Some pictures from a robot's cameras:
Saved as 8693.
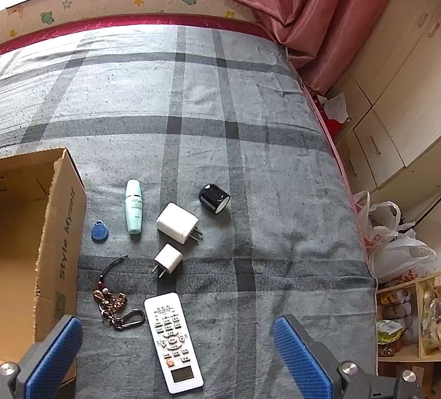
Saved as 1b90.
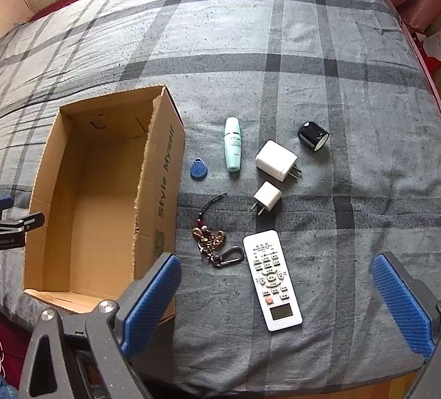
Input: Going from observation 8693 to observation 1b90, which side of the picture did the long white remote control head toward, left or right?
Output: Right
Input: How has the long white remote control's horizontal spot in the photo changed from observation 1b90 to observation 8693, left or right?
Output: Left
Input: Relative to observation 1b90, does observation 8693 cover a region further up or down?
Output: Up
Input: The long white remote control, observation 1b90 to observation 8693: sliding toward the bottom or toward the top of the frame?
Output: Toward the bottom
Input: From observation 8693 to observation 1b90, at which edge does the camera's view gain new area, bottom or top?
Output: Bottom
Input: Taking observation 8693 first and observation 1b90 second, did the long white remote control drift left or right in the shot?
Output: Right
